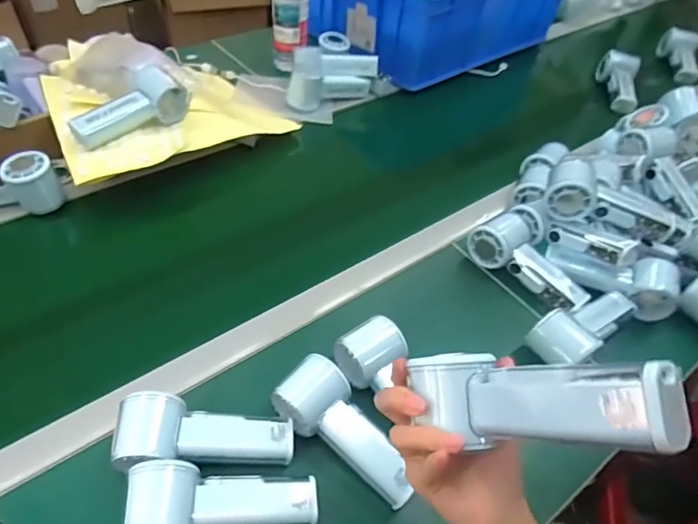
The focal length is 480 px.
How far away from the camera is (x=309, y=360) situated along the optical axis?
17.75 inches

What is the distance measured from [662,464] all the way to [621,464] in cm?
9.4

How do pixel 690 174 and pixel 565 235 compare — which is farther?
pixel 690 174

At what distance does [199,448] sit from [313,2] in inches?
37.44

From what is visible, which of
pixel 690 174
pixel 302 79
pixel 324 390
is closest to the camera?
pixel 324 390

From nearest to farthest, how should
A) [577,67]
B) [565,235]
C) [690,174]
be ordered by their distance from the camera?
[565,235] < [690,174] < [577,67]

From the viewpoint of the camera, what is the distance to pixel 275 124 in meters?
0.809

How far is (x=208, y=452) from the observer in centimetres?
40.0

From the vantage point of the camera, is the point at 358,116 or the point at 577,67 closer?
the point at 358,116

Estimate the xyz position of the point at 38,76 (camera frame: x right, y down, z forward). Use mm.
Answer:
(-464, -273, 717)

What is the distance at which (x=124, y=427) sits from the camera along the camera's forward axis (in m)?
0.390

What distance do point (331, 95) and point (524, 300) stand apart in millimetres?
497

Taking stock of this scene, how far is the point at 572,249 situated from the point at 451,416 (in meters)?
0.414

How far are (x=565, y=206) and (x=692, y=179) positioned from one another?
0.238 m

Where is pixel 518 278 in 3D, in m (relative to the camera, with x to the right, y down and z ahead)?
(0.210, 0.023, 0.619)

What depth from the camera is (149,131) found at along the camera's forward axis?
667 mm

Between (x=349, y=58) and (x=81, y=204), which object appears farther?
(x=349, y=58)

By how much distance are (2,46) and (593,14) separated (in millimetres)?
1440

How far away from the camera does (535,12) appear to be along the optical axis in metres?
1.119

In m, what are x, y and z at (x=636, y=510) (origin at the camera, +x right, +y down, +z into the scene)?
(0.645, 0.564, 1.090)

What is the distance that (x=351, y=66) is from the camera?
89.2 cm

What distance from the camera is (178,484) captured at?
1.198ft

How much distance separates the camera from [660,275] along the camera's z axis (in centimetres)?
61.2
